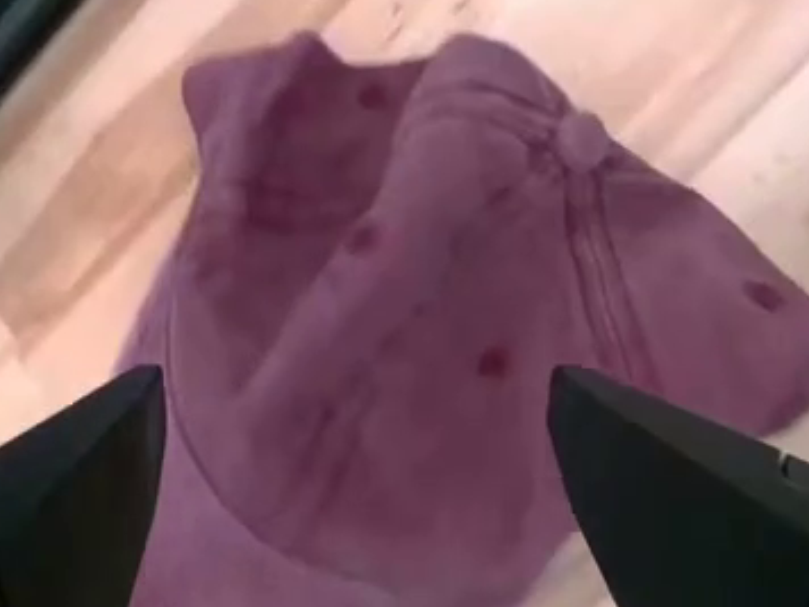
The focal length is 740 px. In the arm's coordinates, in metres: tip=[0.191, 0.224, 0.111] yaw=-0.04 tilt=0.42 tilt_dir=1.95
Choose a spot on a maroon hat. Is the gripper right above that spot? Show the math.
Maroon hat: pixel (476, 314)
Spot straight below the gripper: (392, 365)
Error right in the picture ≈ 0.021 m
Error up in the picture ≈ 0.012 m
Picture right, in the arm's axes = (cos(yaw), sin(yaw)) = (cos(-0.04), sin(-0.04)) = (0.999, -0.040)
Picture up, in the arm's axes = (-sin(yaw), cos(yaw)) = (0.040, 0.999)
Move = error right · picture right + error up · picture up = 0.021 · (0.999, -0.040) + 0.012 · (0.040, 0.999) = (0.021, 0.011) m
Goal = tip + move = (0.191, 0.224) + (0.021, 0.011) = (0.212, 0.235) m
Length of the move = √(0.021² + 0.011²) = 0.024 m
Lined up (within 0.02 m)? 0.024 ≥ 0.02, so no
